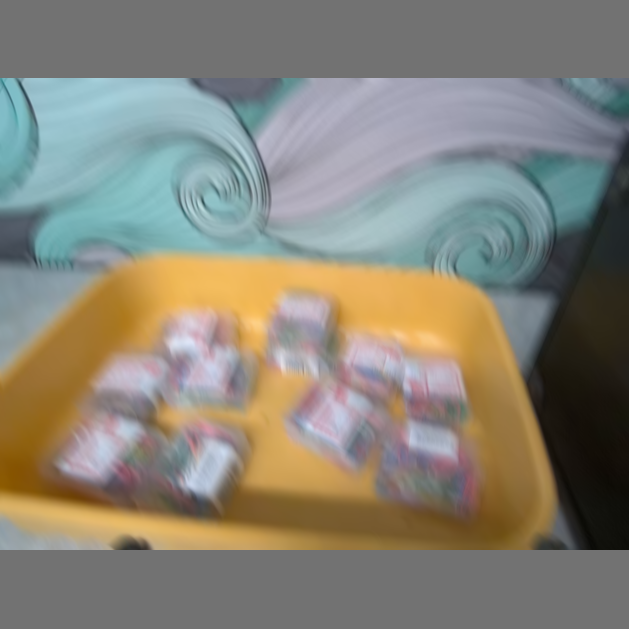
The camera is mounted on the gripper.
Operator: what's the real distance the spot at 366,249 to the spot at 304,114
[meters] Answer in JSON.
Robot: {"answer_m": 0.169}
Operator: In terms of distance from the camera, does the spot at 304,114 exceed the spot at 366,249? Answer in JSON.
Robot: {"answer": false}
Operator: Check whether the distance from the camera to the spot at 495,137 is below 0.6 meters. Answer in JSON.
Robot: {"answer": true}
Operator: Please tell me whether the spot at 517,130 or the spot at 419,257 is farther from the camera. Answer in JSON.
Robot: {"answer": "spot at 419,257"}
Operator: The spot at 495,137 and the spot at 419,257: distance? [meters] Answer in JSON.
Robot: {"answer_m": 0.153}
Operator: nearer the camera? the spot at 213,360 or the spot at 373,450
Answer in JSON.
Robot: {"answer": "spot at 373,450"}
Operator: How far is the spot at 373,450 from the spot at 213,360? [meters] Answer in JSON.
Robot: {"answer_m": 0.157}
